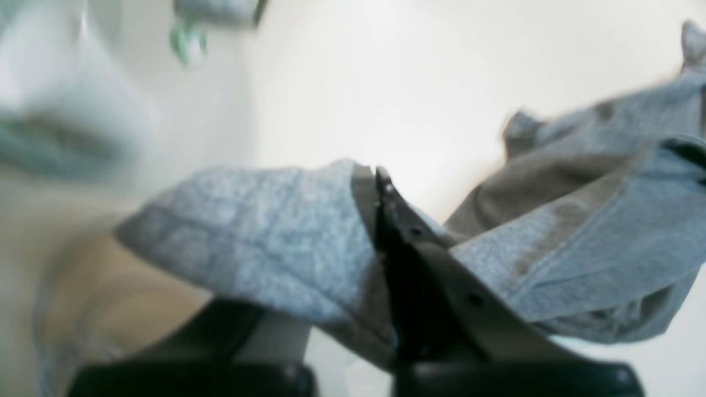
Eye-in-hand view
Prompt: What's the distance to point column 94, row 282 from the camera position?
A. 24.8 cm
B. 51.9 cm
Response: A

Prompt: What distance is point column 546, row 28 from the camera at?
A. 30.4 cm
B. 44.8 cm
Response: A

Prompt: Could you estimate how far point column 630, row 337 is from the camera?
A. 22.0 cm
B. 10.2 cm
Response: A

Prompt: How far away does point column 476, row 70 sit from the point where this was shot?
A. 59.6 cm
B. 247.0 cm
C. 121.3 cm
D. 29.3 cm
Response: D

